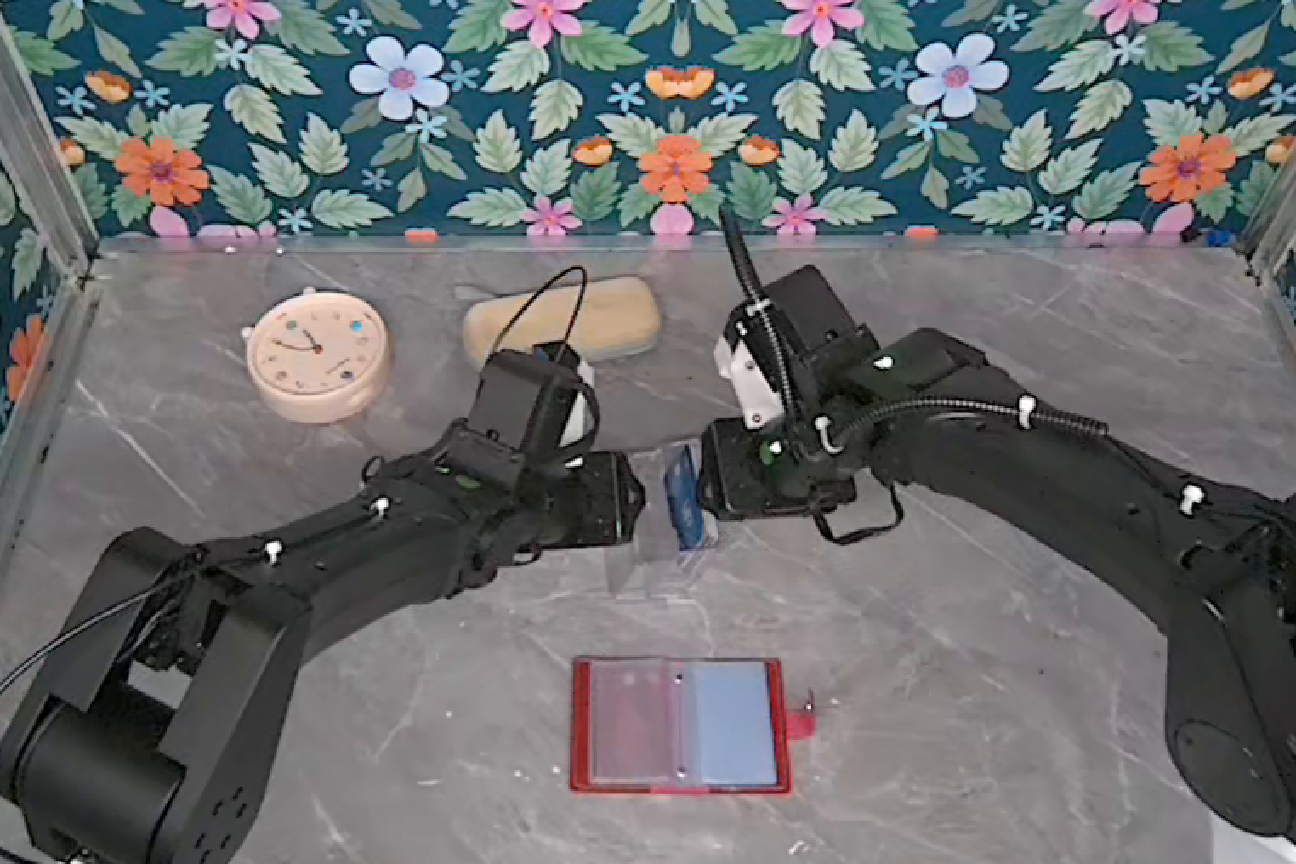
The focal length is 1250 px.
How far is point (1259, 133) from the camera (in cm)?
116.6
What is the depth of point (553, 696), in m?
0.941
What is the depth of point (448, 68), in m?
1.116
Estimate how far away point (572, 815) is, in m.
0.888
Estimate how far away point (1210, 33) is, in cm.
108.4
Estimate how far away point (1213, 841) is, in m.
0.595
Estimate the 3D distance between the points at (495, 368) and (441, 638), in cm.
30.4
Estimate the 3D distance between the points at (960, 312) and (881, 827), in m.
0.502
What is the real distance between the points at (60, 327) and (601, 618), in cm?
64.3
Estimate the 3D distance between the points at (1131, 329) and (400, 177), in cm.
71.2
